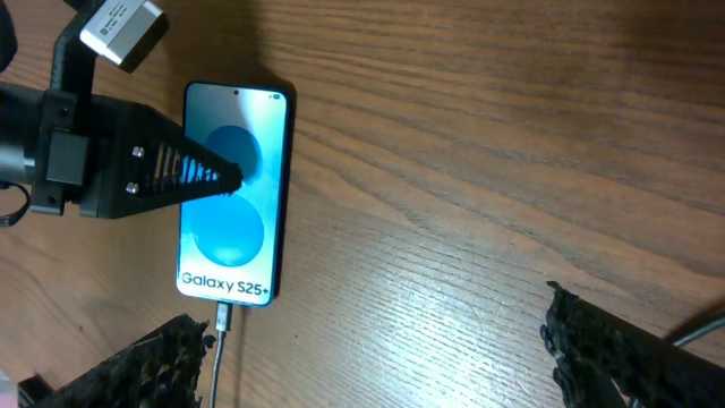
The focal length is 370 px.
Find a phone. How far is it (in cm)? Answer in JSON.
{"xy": [238, 117], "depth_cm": 25.2}
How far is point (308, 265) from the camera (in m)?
0.259
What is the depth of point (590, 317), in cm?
7.8
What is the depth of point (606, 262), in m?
0.172
